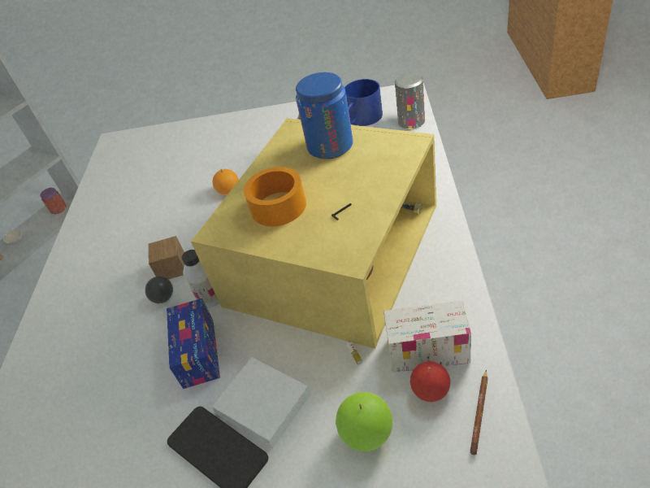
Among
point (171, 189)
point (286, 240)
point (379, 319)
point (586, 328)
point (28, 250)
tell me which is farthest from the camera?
point (28, 250)

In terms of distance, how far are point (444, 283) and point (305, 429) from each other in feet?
1.198

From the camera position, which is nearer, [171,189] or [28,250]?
[171,189]

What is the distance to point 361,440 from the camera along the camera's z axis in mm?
798

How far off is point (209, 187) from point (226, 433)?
0.649 metres

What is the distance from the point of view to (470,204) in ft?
7.279

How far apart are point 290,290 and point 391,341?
188mm

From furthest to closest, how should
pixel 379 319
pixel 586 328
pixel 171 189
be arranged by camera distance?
pixel 586 328
pixel 171 189
pixel 379 319

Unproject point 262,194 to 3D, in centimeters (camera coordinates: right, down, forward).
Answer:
(-10.9, -8.7, 100.4)

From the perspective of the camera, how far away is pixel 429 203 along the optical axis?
1176 mm

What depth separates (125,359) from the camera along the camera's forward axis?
1.039 metres

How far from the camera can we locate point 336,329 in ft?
3.194

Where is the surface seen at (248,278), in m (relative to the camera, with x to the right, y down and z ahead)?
(-0.131, 0.059, 0.972)

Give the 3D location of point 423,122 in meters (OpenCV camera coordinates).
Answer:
(0.240, -0.296, 1.387)

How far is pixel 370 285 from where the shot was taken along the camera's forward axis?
1052 millimetres

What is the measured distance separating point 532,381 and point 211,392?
1.072 m

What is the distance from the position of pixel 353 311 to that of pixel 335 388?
0.129 metres

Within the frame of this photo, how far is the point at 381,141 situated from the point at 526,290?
1051 mm

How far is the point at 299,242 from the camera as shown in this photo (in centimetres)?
91.7

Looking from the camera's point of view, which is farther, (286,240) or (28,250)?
(28,250)

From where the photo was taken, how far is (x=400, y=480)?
0.806 meters

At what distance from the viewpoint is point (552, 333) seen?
1762mm

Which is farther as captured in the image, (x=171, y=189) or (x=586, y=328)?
(x=586, y=328)
